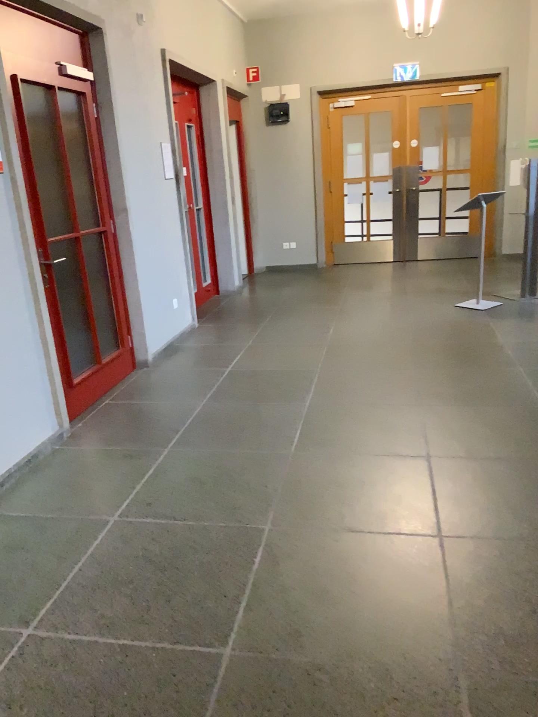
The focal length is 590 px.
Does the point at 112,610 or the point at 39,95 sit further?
the point at 39,95

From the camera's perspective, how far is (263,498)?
268cm

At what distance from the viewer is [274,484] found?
2.79 meters

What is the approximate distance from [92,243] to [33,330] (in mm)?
1031

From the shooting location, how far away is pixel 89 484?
2906 millimetres

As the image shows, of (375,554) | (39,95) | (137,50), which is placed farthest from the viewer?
(137,50)

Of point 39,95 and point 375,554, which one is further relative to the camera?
point 39,95

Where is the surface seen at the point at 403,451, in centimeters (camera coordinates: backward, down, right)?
(-304, 51, 69)

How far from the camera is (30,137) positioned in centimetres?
318

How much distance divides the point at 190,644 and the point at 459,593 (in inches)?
35.7

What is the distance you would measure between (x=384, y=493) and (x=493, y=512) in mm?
461

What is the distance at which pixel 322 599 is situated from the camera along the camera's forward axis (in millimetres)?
2027

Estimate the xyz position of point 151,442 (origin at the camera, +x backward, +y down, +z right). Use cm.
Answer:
(-334, 52, -65)

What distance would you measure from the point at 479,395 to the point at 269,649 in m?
2.35

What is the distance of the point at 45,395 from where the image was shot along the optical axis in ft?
10.7

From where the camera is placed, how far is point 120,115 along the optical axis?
14.3 ft

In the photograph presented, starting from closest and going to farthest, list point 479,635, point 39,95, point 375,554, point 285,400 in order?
1. point 479,635
2. point 375,554
3. point 39,95
4. point 285,400

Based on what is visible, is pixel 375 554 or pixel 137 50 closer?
pixel 375 554

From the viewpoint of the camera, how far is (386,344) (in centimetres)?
477

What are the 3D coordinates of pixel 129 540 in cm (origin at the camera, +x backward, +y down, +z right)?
(-244, 78, -57)

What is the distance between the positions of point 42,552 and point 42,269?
5.06 ft

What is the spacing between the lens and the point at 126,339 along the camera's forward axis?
448 cm

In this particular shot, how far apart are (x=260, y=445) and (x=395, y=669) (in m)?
1.60
